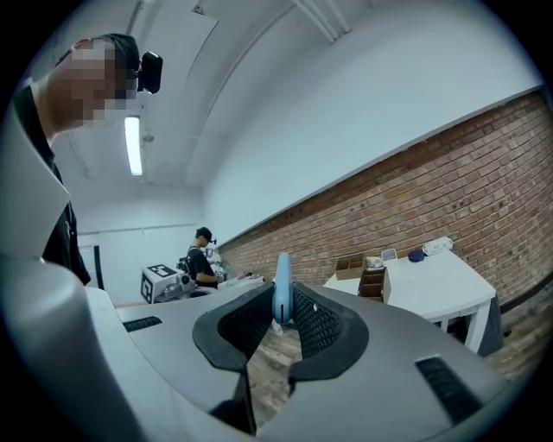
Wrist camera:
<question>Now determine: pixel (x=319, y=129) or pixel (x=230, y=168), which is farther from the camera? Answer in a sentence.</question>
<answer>Between pixel (x=319, y=129) and pixel (x=230, y=168), the more distant from the lens is pixel (x=230, y=168).</answer>
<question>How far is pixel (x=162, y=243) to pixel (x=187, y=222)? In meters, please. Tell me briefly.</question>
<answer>Between pixel (x=162, y=243) and pixel (x=187, y=222), the distance is 0.75 m.</answer>
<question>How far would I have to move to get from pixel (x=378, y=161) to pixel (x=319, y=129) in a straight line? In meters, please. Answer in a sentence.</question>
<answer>The real-world distance between pixel (x=378, y=161) and pixel (x=319, y=129) is approximately 0.50 m.</answer>
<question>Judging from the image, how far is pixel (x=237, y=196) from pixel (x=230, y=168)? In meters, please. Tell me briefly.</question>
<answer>The straight-line distance between pixel (x=237, y=196) and pixel (x=230, y=168) is 0.50 m.</answer>
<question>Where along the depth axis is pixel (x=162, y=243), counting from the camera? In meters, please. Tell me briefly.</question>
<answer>Pixel (x=162, y=243) has a depth from the camera of 2.19 m.</answer>
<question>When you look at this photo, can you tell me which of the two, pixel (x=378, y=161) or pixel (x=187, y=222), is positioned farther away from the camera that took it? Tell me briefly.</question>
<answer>For pixel (x=378, y=161) versus pixel (x=187, y=222), the deeper object is pixel (x=187, y=222).</answer>
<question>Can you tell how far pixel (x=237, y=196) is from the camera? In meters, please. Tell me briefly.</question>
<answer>The scene depth at pixel (x=237, y=196) is 1.77 m.</answer>
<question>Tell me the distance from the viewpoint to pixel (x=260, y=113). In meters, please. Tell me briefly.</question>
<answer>Pixel (x=260, y=113) lies at roughly 1.32 m from the camera.</answer>
